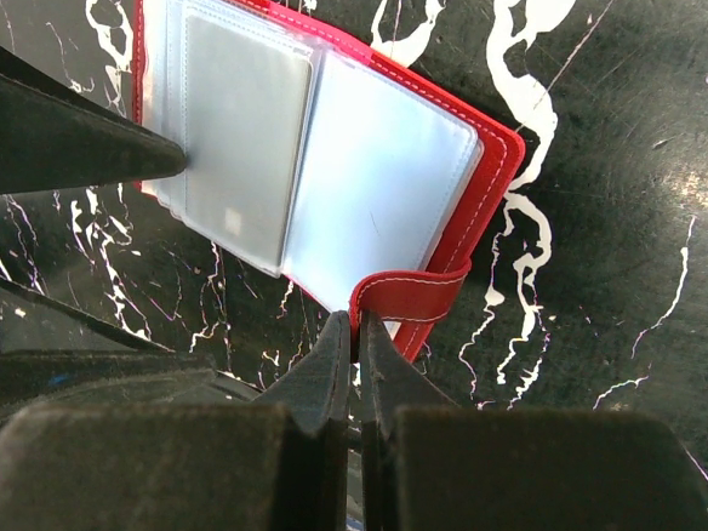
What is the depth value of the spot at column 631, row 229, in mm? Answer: 146 millimetres
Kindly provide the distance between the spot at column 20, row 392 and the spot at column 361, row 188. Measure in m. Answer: 0.113 metres
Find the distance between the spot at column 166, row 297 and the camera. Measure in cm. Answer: 26.6 centimetres
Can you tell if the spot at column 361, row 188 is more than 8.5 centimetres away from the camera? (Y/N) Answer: Y
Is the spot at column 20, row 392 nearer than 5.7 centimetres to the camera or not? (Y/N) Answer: N
